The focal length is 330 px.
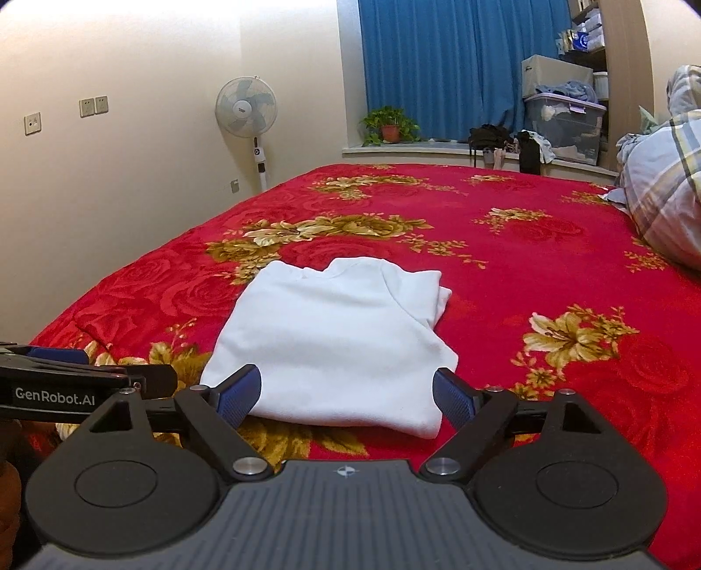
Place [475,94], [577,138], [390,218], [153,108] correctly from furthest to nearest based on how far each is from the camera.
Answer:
[475,94]
[577,138]
[153,108]
[390,218]

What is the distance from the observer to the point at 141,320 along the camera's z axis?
0.454m

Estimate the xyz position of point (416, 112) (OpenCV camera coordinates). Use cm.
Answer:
(58.4, -152.5, 242.6)

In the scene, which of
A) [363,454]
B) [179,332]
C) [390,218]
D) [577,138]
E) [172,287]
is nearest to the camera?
[363,454]

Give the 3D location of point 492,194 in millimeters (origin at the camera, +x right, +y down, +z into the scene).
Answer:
(528, -363, 1073)

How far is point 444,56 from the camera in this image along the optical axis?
209.4cm

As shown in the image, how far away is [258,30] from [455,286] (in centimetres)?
253.0

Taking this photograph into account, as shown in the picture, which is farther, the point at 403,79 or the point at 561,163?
the point at 403,79

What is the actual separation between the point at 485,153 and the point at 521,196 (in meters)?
1.033

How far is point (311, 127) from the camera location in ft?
6.934

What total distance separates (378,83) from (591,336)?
108.14 inches

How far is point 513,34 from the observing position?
1.790m

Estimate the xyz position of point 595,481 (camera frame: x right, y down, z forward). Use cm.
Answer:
(4.8, 3.6, 4.2)

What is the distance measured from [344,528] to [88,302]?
71.4cm

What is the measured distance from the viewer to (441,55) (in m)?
2.095

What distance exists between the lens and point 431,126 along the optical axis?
2.447 m

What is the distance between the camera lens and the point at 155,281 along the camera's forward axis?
1.887 ft

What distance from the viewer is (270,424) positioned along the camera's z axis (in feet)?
0.958

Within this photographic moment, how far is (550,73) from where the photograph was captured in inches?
62.91

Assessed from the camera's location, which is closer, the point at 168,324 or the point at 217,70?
the point at 168,324

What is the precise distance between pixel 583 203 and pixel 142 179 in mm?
2098

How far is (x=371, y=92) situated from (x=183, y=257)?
8.142 ft

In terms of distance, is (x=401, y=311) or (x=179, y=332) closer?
(x=401, y=311)
